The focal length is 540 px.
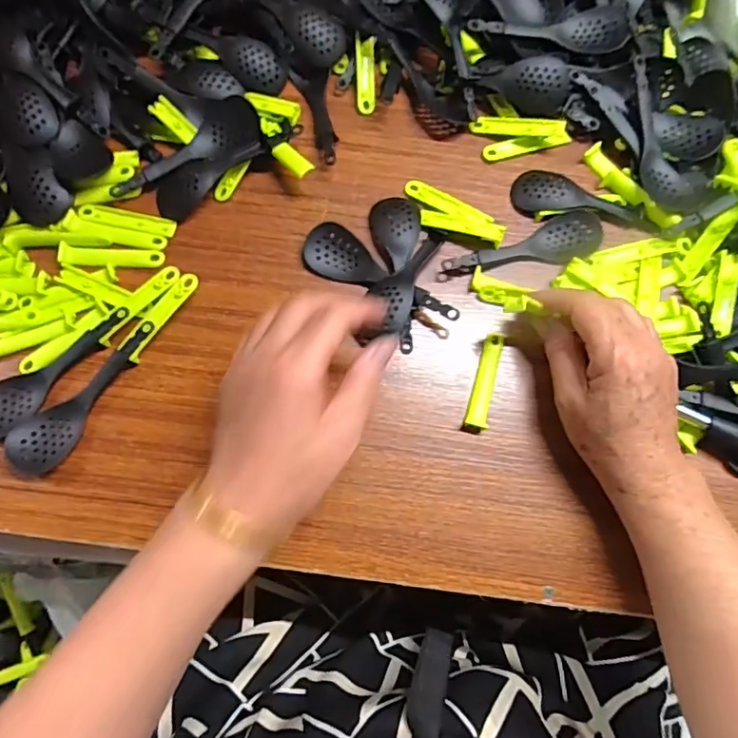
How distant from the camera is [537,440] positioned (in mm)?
401

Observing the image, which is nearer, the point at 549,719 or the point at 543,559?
the point at 543,559

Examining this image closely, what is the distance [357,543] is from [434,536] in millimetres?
54

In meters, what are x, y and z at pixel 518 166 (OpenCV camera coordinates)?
(0.125, -0.168, 0.451)

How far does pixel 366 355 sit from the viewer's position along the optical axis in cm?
32.1

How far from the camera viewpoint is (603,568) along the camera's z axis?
37.5 cm

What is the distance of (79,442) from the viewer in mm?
386

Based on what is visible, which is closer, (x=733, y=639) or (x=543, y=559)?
(x=733, y=639)

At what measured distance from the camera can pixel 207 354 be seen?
16.23 inches

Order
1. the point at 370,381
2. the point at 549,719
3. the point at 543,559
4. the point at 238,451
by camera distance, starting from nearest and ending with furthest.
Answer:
the point at 238,451 < the point at 370,381 < the point at 543,559 < the point at 549,719

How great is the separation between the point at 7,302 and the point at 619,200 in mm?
485

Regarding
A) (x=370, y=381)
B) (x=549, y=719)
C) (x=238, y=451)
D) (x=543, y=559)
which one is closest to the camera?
(x=238, y=451)

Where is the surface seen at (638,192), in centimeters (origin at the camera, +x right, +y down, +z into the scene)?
(21.8, -14.3, 43.8)

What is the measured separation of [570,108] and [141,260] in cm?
37.0

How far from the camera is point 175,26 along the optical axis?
438 mm

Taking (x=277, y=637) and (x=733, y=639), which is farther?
(x=277, y=637)

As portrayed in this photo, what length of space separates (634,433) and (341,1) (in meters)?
0.43

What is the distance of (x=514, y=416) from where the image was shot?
404 millimetres

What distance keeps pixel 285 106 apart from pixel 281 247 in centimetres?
12.4

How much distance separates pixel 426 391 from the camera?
16.01 inches

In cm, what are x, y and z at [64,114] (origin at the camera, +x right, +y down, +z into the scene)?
(-24.5, -20.4, 43.5)

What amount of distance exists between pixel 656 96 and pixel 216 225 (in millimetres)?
373

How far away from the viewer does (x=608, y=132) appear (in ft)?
1.49
